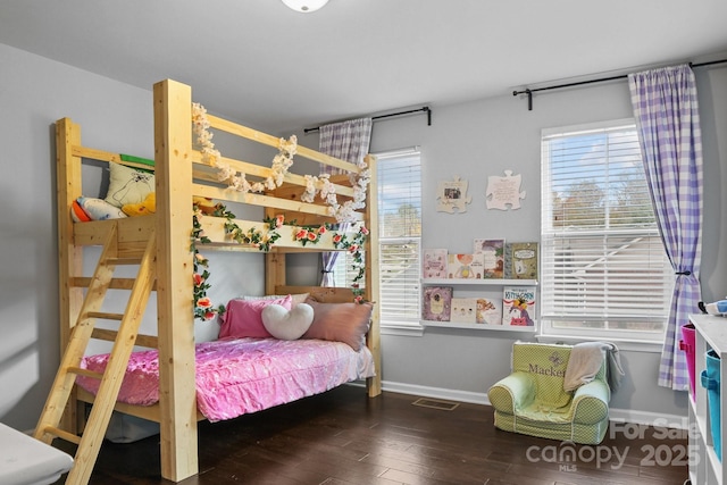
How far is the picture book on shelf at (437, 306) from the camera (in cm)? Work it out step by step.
Endpoints: (437, 286), (437, 321)
True size: about 30.8 cm
Size in the image = 321 - 286 = 35 px
Focal length: about 490 px
Depth = focal length * true size / size in the image = 490 * 30.8 / 35 = 431.2 cm
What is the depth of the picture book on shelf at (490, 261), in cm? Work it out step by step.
Endpoints: (489, 239), (489, 278)
True size: about 33.0 cm
Size in the image = 278 - 239 = 39 px
Depth = focal length * true size / size in the image = 490 * 33.0 / 39 = 414.6 cm
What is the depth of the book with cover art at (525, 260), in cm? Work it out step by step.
Endpoints: (524, 242), (524, 279)
True size: about 29.9 cm
Size in the image = 279 - 242 = 37 px
Depth = focal length * true size / size in the image = 490 * 29.9 / 37 = 396.0 cm
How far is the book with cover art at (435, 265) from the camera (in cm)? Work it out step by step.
Endpoints: (435, 248), (435, 278)
True size: about 26.1 cm
Size in the image = 278 - 248 = 30 px
Depth = focal length * true size / size in the image = 490 * 26.1 / 30 = 426.3 cm
